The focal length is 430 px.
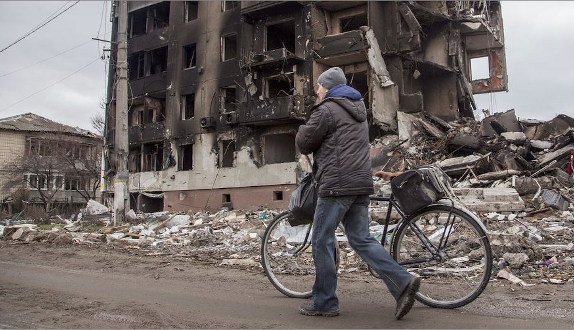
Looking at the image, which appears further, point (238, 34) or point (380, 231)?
point (238, 34)

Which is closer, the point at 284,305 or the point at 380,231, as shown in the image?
the point at 284,305

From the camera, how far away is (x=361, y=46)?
20.9 meters

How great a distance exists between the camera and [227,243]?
29.8ft

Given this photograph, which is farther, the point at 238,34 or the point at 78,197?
the point at 78,197

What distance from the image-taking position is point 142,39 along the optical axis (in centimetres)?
3159

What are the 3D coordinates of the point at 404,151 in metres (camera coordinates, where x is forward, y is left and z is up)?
(19.02, -5.22, 0.61)

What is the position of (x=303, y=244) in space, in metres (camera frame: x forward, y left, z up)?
(4.28, -0.17, -0.79)

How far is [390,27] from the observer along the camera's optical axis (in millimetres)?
22016

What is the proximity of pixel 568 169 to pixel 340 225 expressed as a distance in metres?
14.2

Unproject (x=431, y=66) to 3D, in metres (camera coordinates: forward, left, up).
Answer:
(22.80, -7.66, 5.21)

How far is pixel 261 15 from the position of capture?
980 inches

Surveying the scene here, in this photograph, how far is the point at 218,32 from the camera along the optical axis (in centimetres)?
2739

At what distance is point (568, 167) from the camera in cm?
1462

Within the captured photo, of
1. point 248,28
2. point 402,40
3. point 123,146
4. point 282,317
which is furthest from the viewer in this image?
point 248,28

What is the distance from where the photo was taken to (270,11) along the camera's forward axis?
2458 cm

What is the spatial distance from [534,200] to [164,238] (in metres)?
10.2

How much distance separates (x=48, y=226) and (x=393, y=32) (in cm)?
1783

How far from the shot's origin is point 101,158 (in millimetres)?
38281

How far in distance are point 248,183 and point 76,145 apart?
24.5 meters

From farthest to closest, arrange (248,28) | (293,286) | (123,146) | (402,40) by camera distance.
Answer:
(248,28) → (402,40) → (123,146) → (293,286)

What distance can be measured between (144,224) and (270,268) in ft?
32.6

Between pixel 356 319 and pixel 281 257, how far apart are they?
4.06 feet
